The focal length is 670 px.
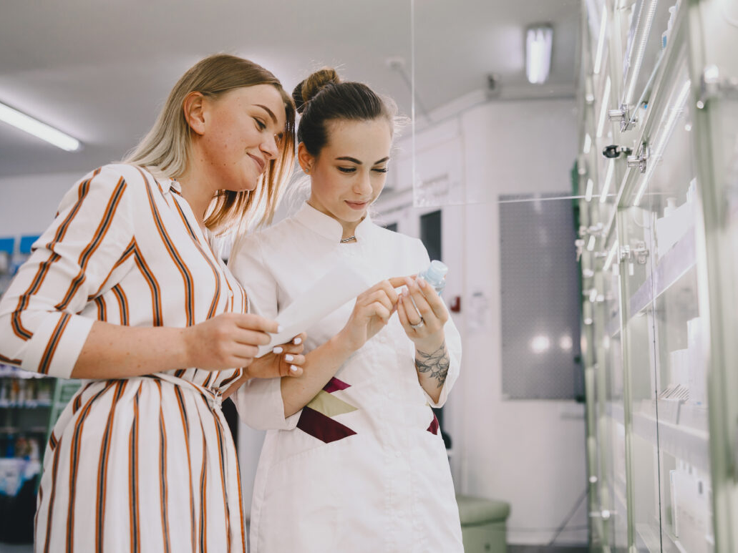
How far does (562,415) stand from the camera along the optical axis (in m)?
4.40

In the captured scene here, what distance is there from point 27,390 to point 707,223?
6.43m

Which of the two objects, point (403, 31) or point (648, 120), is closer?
point (648, 120)

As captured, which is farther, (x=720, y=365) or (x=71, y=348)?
(x=71, y=348)

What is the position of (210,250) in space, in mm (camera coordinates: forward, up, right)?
(1218, 48, -288)

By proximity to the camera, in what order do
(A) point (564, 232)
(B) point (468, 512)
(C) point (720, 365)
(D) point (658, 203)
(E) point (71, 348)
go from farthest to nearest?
(A) point (564, 232)
(B) point (468, 512)
(D) point (658, 203)
(E) point (71, 348)
(C) point (720, 365)

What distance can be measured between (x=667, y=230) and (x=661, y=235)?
67mm

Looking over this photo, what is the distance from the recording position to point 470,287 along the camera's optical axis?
4.64 m

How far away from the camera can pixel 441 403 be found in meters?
1.35

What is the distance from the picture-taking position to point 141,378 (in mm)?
991

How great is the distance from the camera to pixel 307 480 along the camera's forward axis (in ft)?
3.95

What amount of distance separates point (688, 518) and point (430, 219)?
4.05m

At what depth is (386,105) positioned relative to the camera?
4.61ft

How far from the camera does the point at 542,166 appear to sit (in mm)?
2424

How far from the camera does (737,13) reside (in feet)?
2.50

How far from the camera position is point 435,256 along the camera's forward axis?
5013mm

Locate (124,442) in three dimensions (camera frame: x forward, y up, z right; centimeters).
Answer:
(93, -23, -34)

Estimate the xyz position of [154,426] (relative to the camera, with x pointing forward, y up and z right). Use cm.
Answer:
(97, -22, -31)

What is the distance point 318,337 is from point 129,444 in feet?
1.50

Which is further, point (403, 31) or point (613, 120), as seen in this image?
point (403, 31)

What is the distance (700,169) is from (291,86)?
410 centimetres

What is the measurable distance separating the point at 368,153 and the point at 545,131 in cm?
122

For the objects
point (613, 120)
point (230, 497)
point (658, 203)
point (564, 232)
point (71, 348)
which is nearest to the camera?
point (71, 348)
